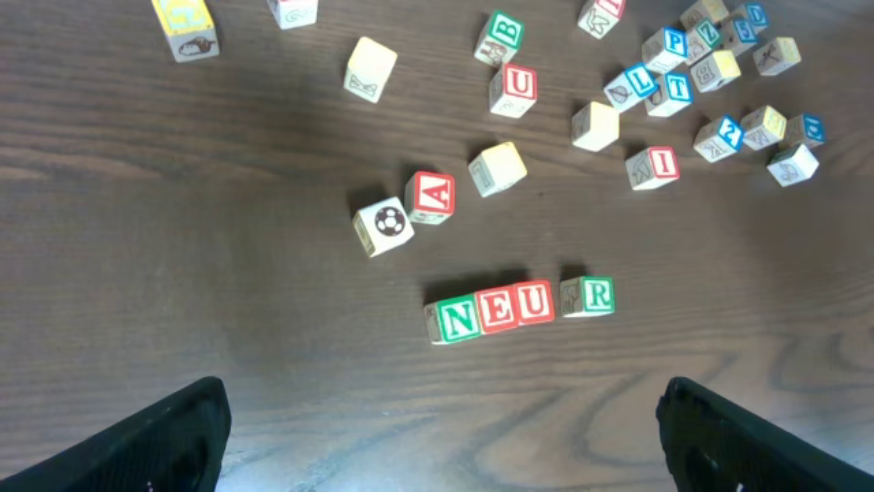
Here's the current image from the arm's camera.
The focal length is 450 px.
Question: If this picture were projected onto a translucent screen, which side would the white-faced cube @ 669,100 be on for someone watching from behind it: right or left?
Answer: Left.

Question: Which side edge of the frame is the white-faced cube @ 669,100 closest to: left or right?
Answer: Right.

